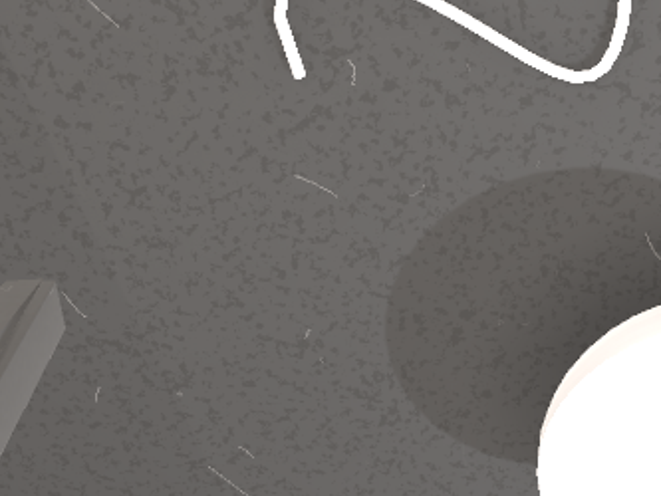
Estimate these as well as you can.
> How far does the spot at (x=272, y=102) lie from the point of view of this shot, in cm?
Roughly 36.5 centimetres.
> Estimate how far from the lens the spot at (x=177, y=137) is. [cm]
Roughly 37.7 centimetres.
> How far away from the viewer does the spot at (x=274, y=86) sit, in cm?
Roughly 36.2 centimetres.
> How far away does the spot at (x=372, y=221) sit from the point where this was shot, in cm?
Roughly 39.1 centimetres.
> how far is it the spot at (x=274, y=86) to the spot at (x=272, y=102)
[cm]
Roughly 0.6 centimetres.
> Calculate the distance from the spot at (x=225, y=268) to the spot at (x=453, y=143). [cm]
Roughly 10.4 centimetres.
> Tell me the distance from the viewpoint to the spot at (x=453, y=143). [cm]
Roughly 37.0 centimetres.
